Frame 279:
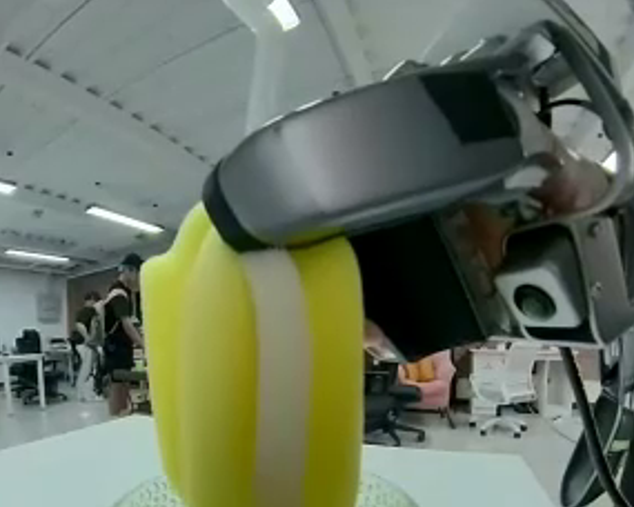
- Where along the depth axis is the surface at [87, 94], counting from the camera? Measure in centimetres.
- ~228.1 centimetres
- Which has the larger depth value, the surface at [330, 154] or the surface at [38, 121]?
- the surface at [38, 121]
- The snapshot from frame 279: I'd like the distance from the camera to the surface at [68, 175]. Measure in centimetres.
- ~329.1 centimetres
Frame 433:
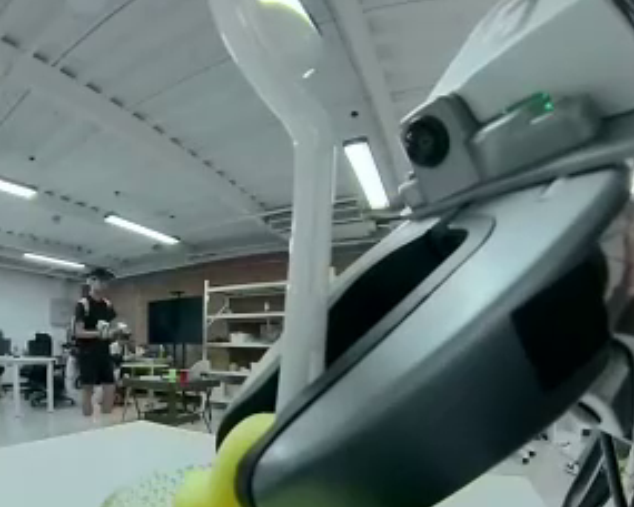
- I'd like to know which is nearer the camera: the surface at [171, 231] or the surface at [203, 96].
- the surface at [203, 96]
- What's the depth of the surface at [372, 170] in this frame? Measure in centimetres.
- ~304.2 centimetres
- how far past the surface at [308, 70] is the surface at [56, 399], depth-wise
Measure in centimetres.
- ~106.0 centimetres
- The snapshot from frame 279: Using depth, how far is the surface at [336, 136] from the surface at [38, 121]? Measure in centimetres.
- ~351.3 centimetres
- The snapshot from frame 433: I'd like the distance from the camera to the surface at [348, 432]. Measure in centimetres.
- ~5.4 centimetres
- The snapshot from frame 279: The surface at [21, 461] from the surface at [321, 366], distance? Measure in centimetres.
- ~41.3 centimetres
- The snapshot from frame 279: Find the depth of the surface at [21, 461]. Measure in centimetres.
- ~23.5 centimetres
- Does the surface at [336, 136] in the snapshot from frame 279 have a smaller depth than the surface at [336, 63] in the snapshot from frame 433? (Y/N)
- Y
